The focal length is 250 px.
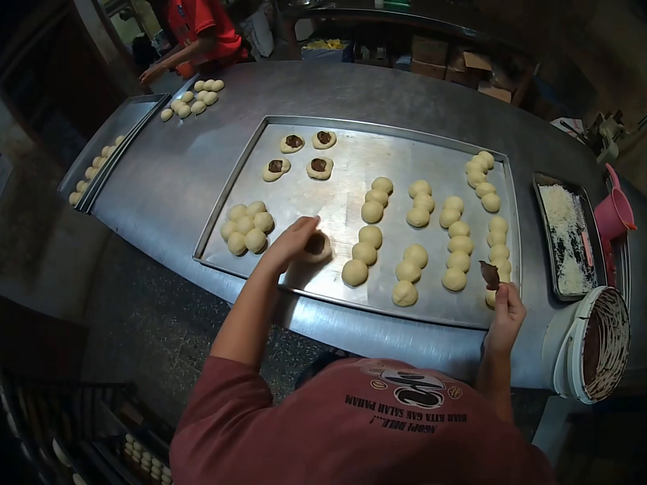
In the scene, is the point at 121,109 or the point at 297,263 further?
the point at 121,109

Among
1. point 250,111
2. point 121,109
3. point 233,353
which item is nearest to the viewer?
point 233,353

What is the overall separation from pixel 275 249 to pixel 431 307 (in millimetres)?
298

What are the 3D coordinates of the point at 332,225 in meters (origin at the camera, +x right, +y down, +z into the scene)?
(0.018, -0.035, 0.512)

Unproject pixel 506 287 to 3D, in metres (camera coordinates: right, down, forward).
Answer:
(0.240, 0.061, 0.261)

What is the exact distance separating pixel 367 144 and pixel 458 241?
326 mm

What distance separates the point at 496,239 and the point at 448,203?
13.1cm

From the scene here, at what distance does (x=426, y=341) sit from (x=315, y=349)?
0.99m

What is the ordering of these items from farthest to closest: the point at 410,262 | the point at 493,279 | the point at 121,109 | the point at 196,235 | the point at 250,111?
1. the point at 121,109
2. the point at 250,111
3. the point at 196,235
4. the point at 410,262
5. the point at 493,279

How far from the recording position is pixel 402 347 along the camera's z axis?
1.337 ft

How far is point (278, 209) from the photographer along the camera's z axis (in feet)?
1.76

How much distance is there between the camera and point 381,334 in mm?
423

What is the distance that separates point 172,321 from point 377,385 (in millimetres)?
1734

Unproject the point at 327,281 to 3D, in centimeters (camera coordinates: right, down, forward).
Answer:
(0.8, 7.3, 46.1)

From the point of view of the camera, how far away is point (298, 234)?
1.330 feet

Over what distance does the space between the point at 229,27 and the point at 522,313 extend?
1449 mm

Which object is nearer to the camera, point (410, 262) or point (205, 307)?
point (410, 262)

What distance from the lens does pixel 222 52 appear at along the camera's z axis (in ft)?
2.86

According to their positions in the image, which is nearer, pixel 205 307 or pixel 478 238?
pixel 478 238

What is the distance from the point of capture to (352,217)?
1.676 ft

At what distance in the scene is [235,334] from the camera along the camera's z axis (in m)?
0.34

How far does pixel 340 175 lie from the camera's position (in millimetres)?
559

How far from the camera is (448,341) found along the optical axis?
39.7 cm
